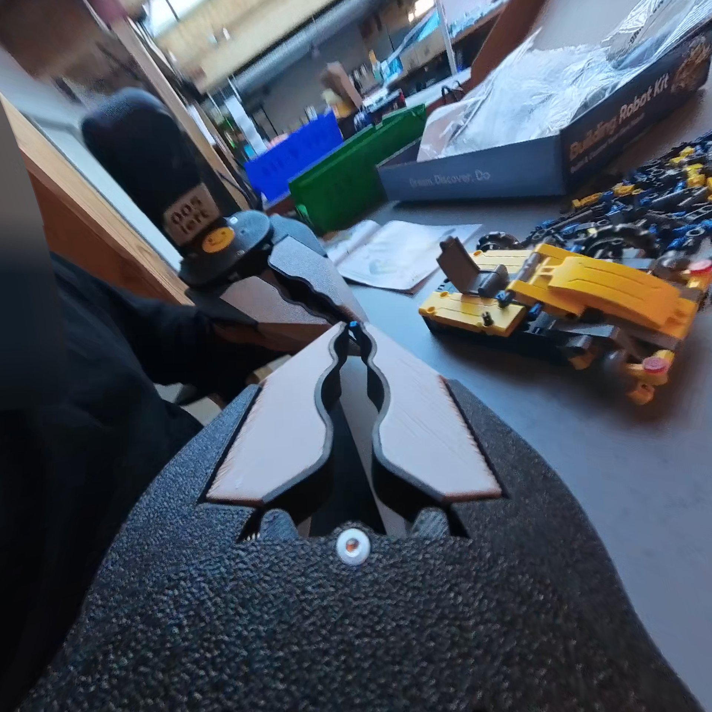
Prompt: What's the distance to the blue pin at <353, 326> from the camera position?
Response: Roughly 13.7 centimetres

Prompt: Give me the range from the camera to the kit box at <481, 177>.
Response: Roughly 35.0 centimetres

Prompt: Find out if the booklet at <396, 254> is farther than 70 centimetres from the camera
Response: No

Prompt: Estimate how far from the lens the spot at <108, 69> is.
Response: Roughly 438.3 centimetres

